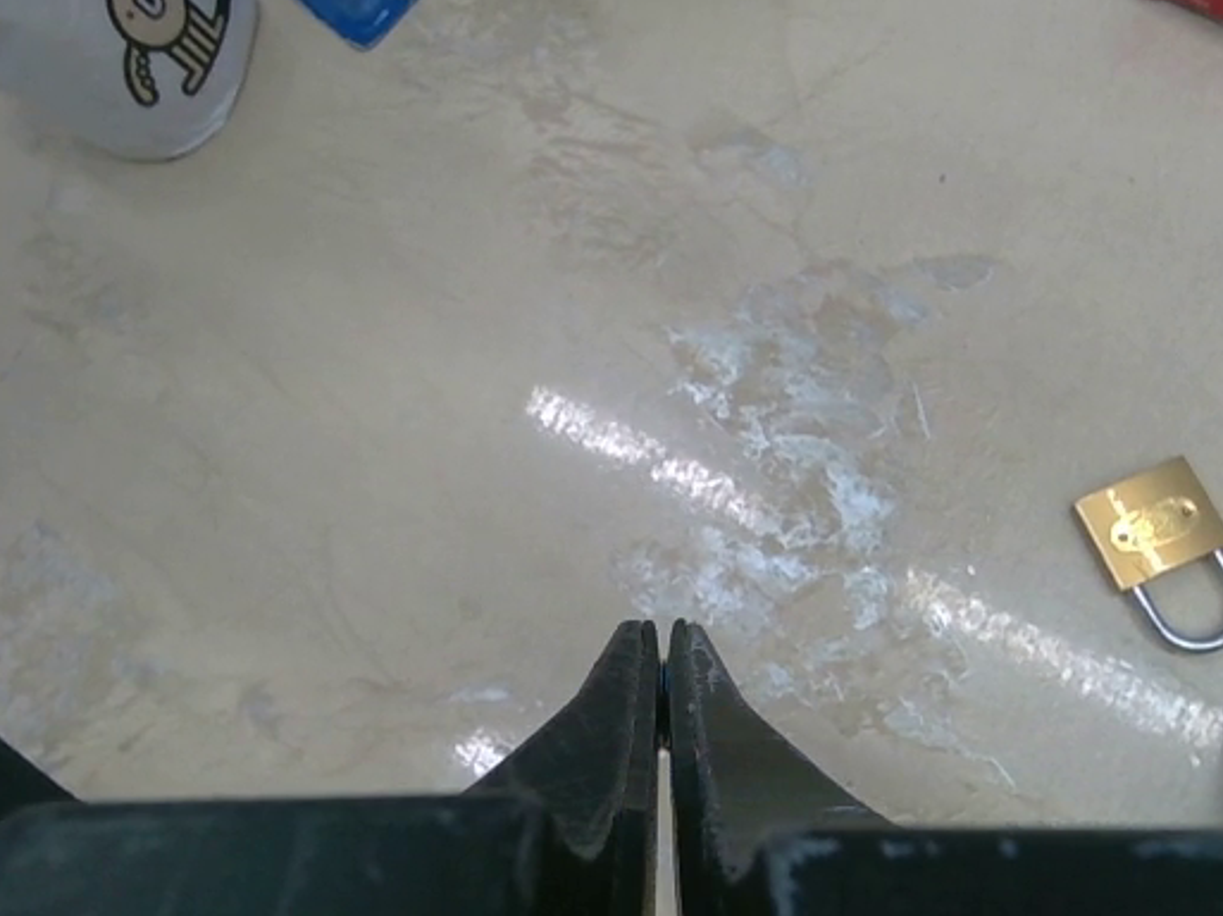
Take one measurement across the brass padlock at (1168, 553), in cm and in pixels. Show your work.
Physical size ~ 5.6 cm
Edge pixels: (1130, 481), (1219, 647)
Size in pixels = sqrt((1219 - 1130)**2 + (647 - 481)**2) = 188 px
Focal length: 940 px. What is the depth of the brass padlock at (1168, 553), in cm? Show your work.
Distance = focal length * physical size / size in pixels = 940 * 5.6 / 188 = 28.0 cm
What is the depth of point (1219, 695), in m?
0.282
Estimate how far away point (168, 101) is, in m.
0.400
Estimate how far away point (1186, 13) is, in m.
0.326
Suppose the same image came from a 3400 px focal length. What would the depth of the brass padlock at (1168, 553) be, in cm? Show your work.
Distance = focal length * physical size / size in pixels = 3400 * 5.6 / 188 = 101.3 cm
